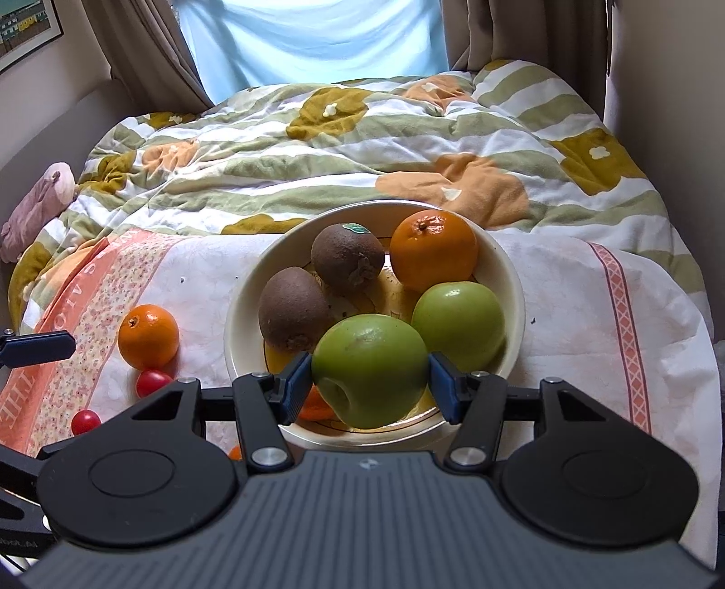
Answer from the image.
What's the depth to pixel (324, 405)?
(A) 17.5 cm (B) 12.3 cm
(A)
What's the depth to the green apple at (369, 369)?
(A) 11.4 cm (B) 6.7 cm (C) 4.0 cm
(A)
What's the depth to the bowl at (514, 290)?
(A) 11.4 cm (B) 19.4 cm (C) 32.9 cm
(B)
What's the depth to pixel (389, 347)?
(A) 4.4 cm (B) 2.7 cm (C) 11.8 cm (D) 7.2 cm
(C)
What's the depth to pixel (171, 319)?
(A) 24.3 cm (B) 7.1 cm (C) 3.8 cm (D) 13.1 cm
(A)
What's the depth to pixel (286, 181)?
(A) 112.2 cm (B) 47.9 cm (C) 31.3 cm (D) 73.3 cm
(D)
